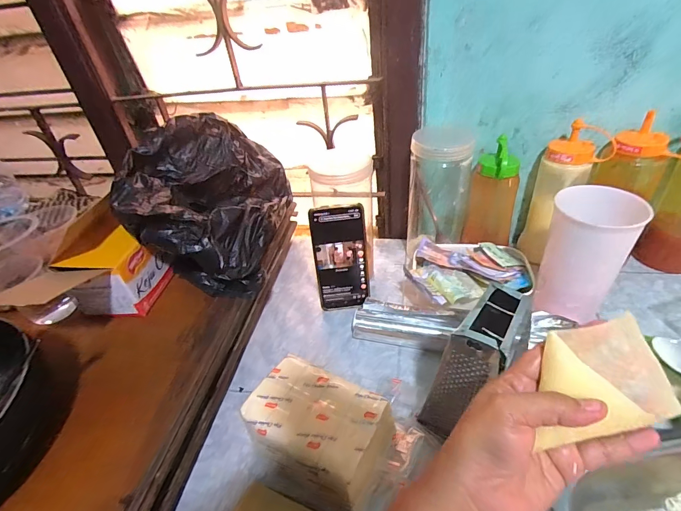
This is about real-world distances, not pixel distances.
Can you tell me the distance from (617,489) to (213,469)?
405 millimetres

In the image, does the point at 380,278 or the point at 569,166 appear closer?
the point at 569,166

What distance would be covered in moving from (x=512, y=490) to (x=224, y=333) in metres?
0.335

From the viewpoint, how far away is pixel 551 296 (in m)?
0.464

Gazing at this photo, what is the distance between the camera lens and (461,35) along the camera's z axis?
1.610 feet

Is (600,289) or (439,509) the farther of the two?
(600,289)

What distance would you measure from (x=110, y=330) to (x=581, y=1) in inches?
28.56

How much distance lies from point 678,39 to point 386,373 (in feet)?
1.829

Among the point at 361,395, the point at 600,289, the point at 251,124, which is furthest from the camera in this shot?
the point at 251,124

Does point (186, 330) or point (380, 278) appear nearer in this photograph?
point (186, 330)

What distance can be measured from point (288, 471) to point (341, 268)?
266mm

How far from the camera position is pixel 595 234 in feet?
1.327

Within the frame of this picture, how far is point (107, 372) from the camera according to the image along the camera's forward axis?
416 mm

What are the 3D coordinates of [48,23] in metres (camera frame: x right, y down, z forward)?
(-0.449, -0.356, 0.559)

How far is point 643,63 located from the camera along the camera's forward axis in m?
0.476

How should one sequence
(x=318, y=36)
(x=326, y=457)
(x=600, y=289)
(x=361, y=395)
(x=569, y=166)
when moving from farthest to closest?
(x=318, y=36) > (x=569, y=166) > (x=600, y=289) > (x=361, y=395) > (x=326, y=457)

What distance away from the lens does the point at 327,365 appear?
0.493 m

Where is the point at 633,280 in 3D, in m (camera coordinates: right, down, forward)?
(0.456, 0.038, 0.566)

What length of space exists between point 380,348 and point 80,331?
40.1 cm

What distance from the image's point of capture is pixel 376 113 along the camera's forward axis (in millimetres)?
653

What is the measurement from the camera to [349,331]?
53.2cm

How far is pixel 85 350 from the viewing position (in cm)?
44.9

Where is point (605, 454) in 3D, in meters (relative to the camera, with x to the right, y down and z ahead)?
(0.171, 0.128, 0.235)
